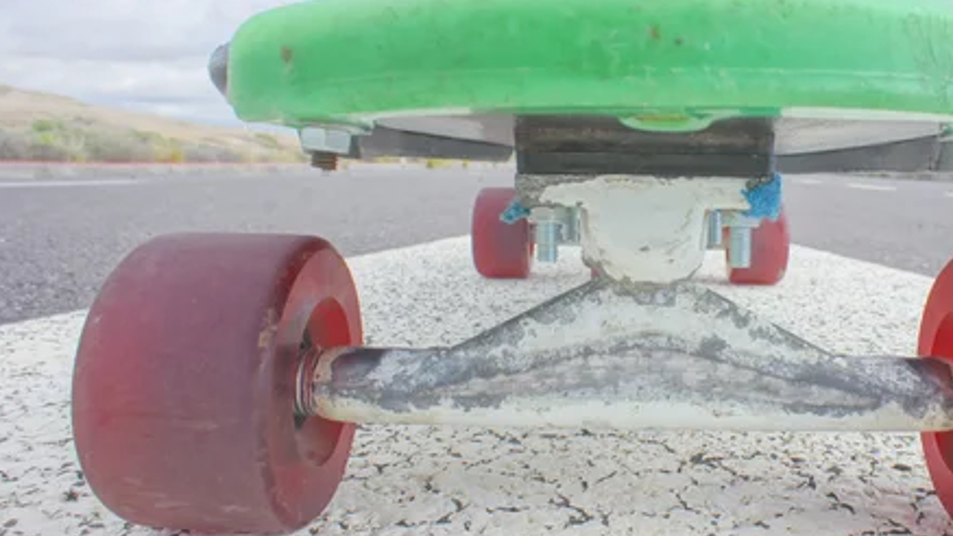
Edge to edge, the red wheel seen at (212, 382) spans 5.8 centimetres.
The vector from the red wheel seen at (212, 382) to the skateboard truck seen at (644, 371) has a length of 8.9 centimetres.
